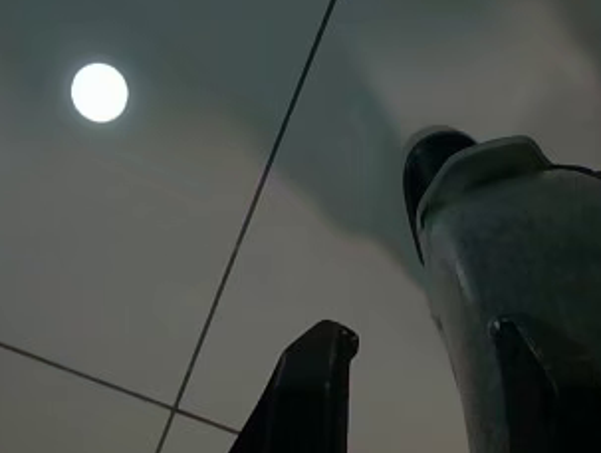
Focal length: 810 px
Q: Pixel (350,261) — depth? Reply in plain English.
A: About 60.5cm.
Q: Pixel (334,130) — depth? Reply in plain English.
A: About 58.1cm.
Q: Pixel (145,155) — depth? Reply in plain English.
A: About 59.4cm.
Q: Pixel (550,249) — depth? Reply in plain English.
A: About 16.9cm.
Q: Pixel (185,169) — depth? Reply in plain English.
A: About 59.5cm.
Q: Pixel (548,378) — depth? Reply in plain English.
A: About 9.1cm.
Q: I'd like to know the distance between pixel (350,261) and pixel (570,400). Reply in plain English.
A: I get 51.9cm.
